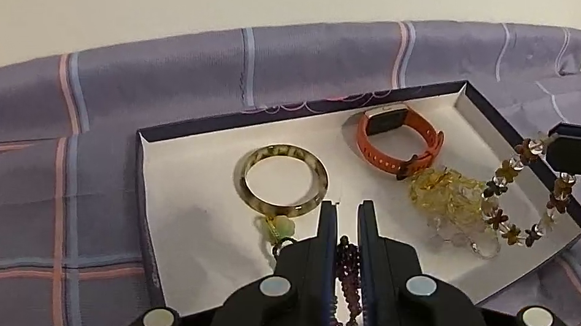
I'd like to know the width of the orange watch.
~6.6cm
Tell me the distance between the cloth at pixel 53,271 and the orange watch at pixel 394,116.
~28.2cm
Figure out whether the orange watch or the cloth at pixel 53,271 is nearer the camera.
The cloth
